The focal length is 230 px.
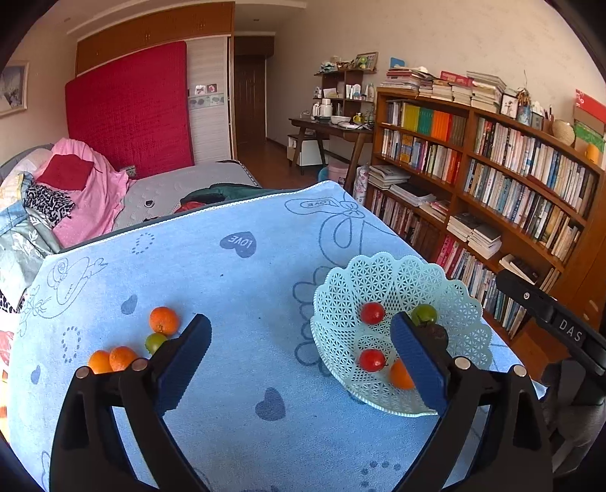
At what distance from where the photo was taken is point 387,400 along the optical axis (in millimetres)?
162

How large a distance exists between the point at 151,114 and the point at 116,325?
2949 mm

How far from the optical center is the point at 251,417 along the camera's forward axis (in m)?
0.186

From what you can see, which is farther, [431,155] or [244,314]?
[431,155]

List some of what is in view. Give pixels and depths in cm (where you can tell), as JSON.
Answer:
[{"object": "green tomato", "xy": [424, 313], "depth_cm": 24.9}, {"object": "dark round fruit", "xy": [439, 335]}, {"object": "small green fruit", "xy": [155, 341]}, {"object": "pale green lattice basket", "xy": [402, 273], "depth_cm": 30.0}]

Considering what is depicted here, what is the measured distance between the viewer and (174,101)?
6.897 ft

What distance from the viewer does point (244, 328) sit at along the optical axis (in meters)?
0.271

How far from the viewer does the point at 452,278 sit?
1.316 m

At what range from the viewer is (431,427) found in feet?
0.527

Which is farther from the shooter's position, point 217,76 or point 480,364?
point 217,76

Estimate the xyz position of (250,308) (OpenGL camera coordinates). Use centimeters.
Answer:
(-6.6, -7.7, -29.5)

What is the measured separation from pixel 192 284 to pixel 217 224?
0.562ft

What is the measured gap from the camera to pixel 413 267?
29.5cm

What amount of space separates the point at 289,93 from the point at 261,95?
1.596m

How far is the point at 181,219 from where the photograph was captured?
1.546 feet

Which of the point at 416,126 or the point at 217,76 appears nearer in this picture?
the point at 416,126

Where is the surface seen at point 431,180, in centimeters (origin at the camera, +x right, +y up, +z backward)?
(83.5, 44.5, -128.0)

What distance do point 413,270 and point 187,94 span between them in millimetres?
3420
